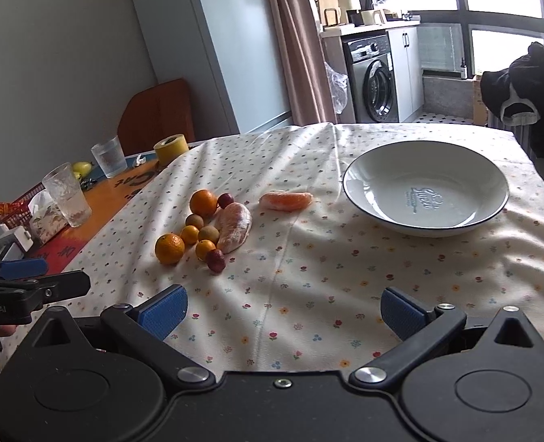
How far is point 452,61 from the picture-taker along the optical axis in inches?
84.08

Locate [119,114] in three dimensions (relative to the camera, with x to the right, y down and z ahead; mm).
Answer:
(-767, -524, 1303)

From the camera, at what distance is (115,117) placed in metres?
1.295

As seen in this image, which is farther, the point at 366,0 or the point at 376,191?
the point at 366,0

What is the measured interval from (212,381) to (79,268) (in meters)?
0.481

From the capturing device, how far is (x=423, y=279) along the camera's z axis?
25.8cm

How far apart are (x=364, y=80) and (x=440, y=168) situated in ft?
5.165

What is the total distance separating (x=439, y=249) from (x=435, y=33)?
9.329 feet

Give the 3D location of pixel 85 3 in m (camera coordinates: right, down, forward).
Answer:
(-0.906, -1.022, 0.943)

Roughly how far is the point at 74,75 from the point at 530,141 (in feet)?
6.585

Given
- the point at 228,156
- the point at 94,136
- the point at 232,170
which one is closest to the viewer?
the point at 232,170

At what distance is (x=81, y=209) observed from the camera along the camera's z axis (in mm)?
562

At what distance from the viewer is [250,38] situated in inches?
43.05

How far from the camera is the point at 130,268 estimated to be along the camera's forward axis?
15.19 inches

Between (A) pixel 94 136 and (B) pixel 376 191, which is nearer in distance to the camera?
(B) pixel 376 191

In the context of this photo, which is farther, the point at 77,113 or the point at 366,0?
the point at 366,0

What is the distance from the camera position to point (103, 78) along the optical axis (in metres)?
1.177

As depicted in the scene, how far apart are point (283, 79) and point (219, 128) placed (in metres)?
0.381

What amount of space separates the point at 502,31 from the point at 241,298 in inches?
114.20

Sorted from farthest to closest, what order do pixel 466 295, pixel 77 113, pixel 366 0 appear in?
pixel 366 0 → pixel 77 113 → pixel 466 295

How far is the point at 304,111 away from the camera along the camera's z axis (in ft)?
4.517

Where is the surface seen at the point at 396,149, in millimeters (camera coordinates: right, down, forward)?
(182, -104, 406)

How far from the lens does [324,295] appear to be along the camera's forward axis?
0.905 feet
